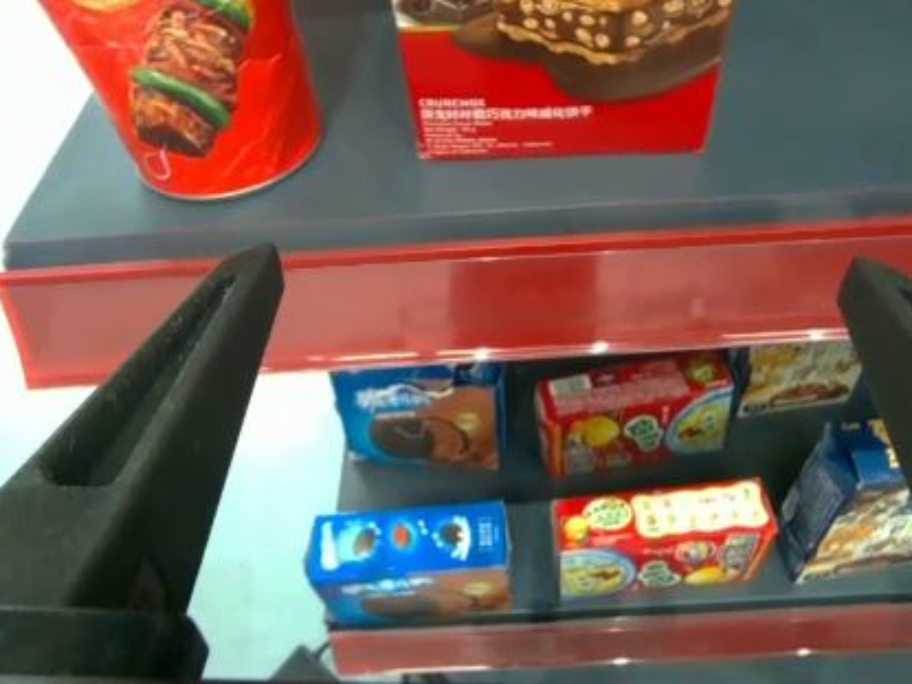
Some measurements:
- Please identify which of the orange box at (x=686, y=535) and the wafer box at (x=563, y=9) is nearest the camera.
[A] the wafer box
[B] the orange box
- A
